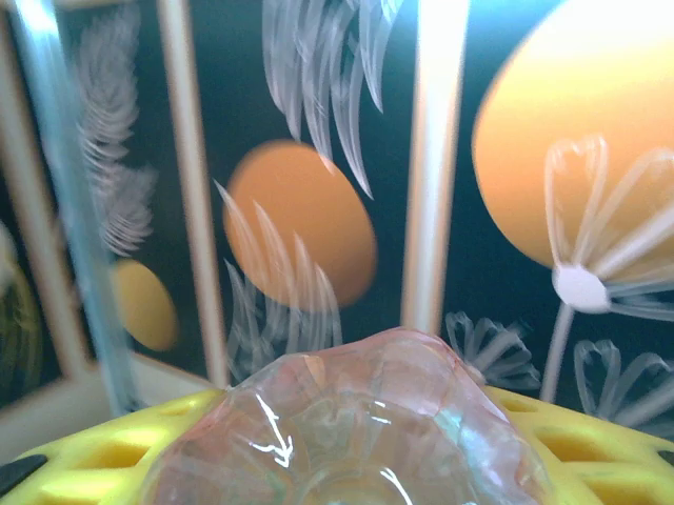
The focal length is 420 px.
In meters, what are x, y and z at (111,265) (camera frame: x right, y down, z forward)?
(-0.422, 0.016, 0.773)

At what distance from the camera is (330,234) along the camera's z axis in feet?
1.734

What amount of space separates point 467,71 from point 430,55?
40mm

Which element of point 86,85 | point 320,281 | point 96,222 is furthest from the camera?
point 96,222

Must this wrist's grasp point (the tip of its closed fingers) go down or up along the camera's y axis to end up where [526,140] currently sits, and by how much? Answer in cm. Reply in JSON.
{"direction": "up", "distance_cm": 14.5}

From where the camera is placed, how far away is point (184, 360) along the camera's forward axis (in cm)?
76.2

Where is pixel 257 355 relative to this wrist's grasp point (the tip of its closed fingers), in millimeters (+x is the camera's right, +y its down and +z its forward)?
(-129, 123, 572)

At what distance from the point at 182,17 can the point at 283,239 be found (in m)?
0.311

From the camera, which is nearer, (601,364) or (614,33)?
(614,33)

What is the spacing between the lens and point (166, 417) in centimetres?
7.6

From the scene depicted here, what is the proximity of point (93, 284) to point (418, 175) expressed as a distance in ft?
2.106

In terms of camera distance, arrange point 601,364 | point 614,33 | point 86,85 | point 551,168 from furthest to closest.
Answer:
1. point 86,85
2. point 601,364
3. point 551,168
4. point 614,33

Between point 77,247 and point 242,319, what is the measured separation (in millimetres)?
344

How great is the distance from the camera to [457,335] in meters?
0.491

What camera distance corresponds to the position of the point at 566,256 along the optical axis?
409mm

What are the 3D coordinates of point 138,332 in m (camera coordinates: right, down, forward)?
(-0.384, 0.147, 0.802)

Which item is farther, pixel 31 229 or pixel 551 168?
pixel 31 229

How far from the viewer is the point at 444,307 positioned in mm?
487

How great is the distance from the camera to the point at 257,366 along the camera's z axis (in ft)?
2.213

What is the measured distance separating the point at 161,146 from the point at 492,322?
0.518m

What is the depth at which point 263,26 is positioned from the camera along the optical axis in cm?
48.0

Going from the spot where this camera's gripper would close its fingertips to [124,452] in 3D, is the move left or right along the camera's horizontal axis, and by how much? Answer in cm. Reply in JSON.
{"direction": "left", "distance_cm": 3.8}

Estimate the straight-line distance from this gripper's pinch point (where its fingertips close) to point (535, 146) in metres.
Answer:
0.377

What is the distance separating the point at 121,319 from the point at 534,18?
820 millimetres

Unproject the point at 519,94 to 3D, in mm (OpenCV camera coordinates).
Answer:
(170, -151, 383)

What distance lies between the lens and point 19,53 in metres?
0.618
